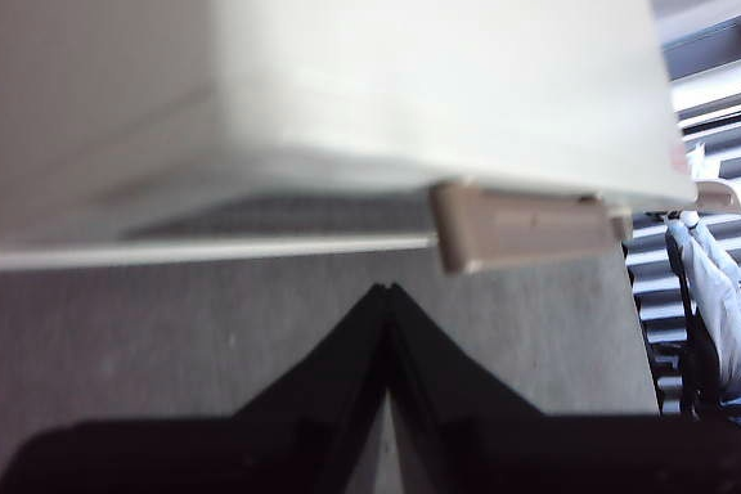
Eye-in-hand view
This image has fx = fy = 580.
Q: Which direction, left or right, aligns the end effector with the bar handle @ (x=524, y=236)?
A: right
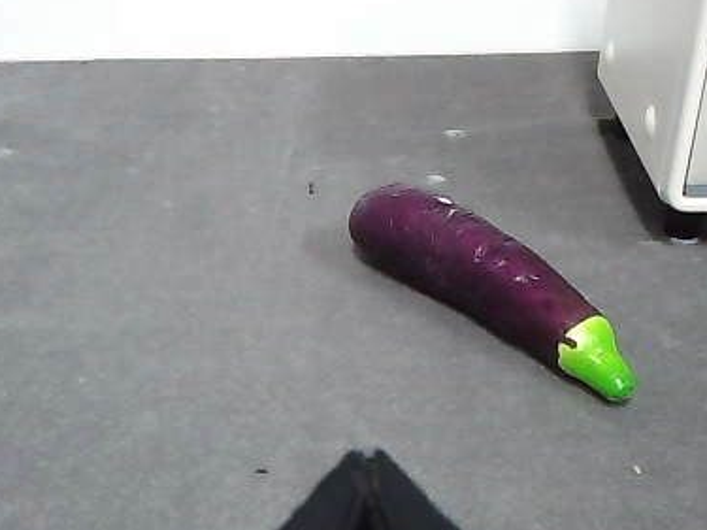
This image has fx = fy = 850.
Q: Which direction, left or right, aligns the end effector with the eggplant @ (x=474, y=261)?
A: right
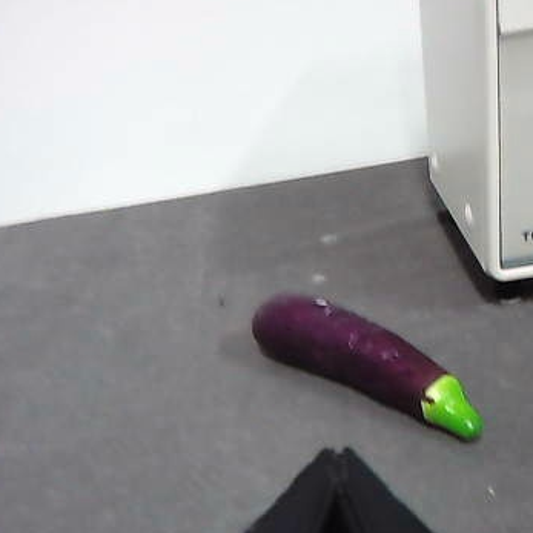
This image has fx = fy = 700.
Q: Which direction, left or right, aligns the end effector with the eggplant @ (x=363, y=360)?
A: right
